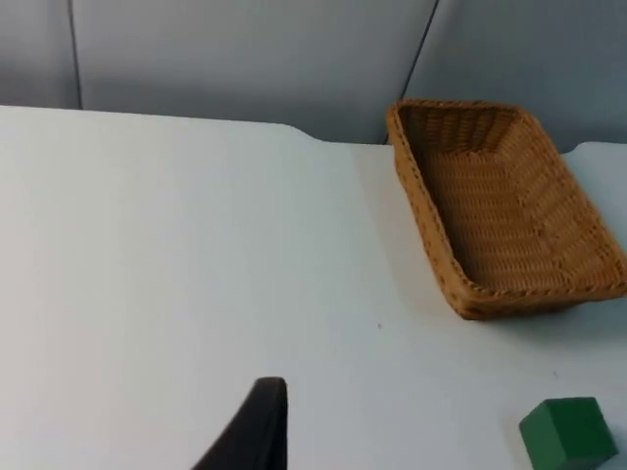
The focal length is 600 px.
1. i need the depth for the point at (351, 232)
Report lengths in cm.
65.5
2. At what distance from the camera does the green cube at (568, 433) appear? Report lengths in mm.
486
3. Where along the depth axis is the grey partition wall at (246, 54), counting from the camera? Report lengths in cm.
73.2
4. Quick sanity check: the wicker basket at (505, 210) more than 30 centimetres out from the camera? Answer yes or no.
yes
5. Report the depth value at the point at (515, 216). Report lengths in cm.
71.5
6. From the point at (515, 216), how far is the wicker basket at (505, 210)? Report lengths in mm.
15
